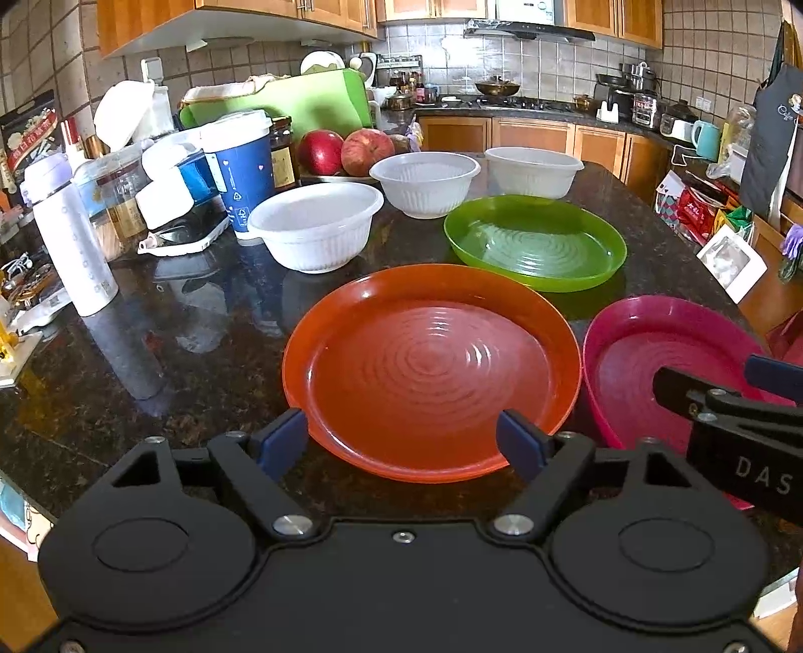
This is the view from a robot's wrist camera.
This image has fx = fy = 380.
the white ribbed plastic bowl located at (425, 184) aperture needed: 9.8 centimetres
the orange plate located at (402, 370) or the white ribbed plastic bowl located at (425, 184) in front: the orange plate
